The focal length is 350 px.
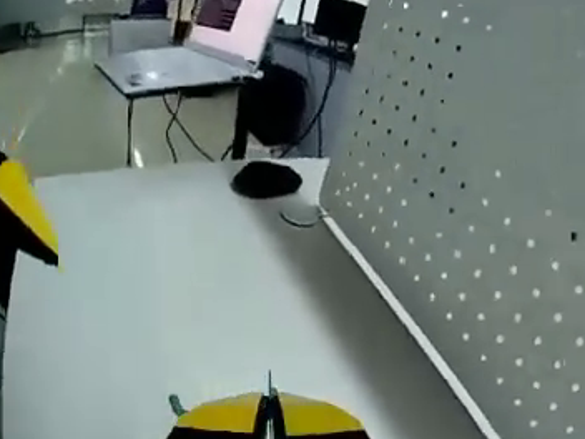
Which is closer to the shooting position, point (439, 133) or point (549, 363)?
point (549, 363)

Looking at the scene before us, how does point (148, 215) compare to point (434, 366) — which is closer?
point (434, 366)

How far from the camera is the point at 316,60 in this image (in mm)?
2300

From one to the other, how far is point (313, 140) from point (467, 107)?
7.604 feet

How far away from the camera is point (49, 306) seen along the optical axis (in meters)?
0.257

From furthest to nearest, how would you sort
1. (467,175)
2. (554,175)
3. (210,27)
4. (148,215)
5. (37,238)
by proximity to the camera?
1. (210,27)
2. (148,215)
3. (467,175)
4. (554,175)
5. (37,238)

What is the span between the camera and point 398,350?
308 mm

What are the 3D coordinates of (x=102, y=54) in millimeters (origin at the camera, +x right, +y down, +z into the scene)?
(-2705, -2442, 4153)

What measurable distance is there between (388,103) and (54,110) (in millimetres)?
3387

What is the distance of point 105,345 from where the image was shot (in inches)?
9.68

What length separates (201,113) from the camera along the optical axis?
2.941 meters

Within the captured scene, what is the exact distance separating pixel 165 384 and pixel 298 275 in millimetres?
181

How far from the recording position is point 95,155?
2.123 m

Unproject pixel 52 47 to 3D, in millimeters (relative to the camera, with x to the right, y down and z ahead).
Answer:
(-3914, -2930, 4323)

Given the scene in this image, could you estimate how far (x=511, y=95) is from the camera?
21.2 centimetres

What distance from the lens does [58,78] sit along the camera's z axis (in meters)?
3.346

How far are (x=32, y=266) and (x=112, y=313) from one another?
0.372ft

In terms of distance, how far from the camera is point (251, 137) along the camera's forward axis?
2.744 metres

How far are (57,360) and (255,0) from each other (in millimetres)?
671

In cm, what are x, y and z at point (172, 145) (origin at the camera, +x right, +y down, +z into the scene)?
(-85.6, -53.6, 238.0)

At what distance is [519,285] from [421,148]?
0.490 feet

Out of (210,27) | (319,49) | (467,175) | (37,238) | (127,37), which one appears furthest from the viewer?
(127,37)

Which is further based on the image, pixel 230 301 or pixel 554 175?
pixel 230 301
